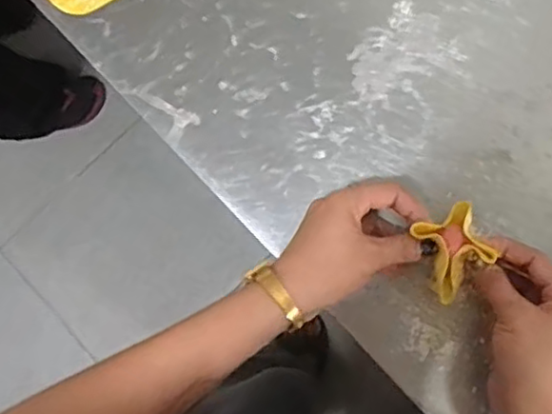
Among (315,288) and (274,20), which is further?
(274,20)

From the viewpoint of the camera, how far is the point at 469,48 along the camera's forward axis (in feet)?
1.63

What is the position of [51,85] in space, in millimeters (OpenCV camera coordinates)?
(-436, -244, 1333)

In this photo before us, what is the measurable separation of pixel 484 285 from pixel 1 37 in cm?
107.1

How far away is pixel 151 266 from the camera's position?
1.37 m

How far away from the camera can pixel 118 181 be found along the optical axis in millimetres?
1381

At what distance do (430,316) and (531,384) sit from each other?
0.353ft

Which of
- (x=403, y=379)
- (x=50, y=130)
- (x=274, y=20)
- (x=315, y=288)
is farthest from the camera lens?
(x=50, y=130)

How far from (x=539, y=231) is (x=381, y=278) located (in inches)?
4.95

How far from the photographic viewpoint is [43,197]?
136.7 cm

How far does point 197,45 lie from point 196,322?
0.785 ft

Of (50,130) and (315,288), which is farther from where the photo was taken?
(50,130)

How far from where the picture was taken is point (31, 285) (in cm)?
136.6

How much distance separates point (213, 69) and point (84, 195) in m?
0.92

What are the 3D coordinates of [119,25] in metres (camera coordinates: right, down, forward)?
(-0.127, -0.151, 0.546)

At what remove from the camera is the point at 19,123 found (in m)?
1.33

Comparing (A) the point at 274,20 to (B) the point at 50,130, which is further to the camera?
(B) the point at 50,130

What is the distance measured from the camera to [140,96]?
0.53m

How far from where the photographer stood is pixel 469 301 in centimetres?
47.5

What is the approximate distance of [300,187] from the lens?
1.660 ft

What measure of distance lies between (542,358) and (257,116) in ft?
0.90

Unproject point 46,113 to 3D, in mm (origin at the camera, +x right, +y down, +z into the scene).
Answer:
(-450, -189, 1347)

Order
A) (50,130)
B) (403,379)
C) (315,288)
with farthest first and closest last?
(50,130) > (403,379) > (315,288)
